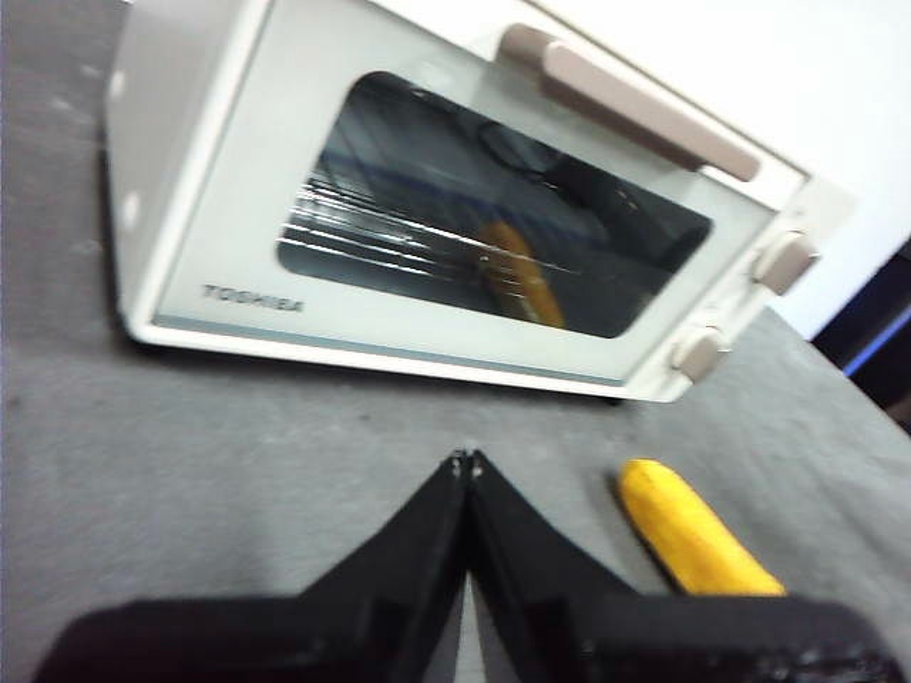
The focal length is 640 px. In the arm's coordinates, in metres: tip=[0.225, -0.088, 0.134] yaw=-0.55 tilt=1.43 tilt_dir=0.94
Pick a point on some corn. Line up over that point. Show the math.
Corn: at (693, 528)
Going straight down, the gripper lands: below the image
Offset right in the image ≈ 0.189 m
Offset up in the image ≈ 0.160 m
Image right, in the arm's axes = (cos(yaw), sin(yaw)) = (cos(-0.55), sin(-0.55)) = (0.853, -0.523)
Image up, in the arm's axes = (-sin(yaw), cos(yaw)) = (0.523, 0.853)
Move = offset right * image right + offset up * image up = 0.189 * (0.853, -0.523) + 0.160 * (0.523, 0.853) = (0.245, 0.038) m
New position = tip + move = (0.225, -0.088) + (0.245, 0.038) = (0.470, -0.050) m
Distance to move = sqrt(0.245^2 + 0.038^2) = 0.248 m
Lined up before the move (within 0.02 m)? 0.248 >= 0.02, so no
